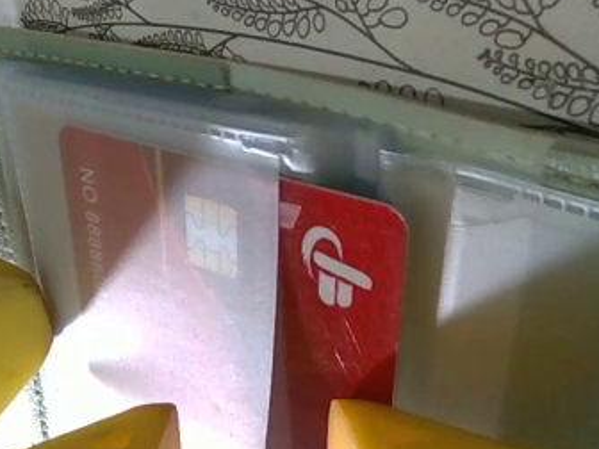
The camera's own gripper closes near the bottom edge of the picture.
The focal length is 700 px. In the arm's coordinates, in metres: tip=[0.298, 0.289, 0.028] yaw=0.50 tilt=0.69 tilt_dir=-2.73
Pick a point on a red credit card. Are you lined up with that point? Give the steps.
Red credit card: pixel (341, 241)
Where the gripper would land, going straight down: (291, 405)
Error right in the picture ≈ 0.006 m
Error up in the picture ≈ 0.028 m
Picture right, in the arm's axes = (cos(yaw), sin(yaw)) = (cos(0.50), sin(0.50)) = (0.878, 0.479)
Picture up, in the arm's axes = (-sin(yaw), cos(yaw)) = (-0.479, 0.878)
Move = error right × picture right + error up × picture up = 0.006 × (0.878, 0.479) + 0.028 × (-0.479, 0.878) = (-0.008, 0.027) m
New position = tip + move = (0.298, 0.289) + (-0.008, 0.027) = (0.290, 0.316) m
Length of the move = √((-0.008)² + 0.027²) = 0.028 m
Lined up (within 0.02 m)? 0.028 ≥ 0.02, so no
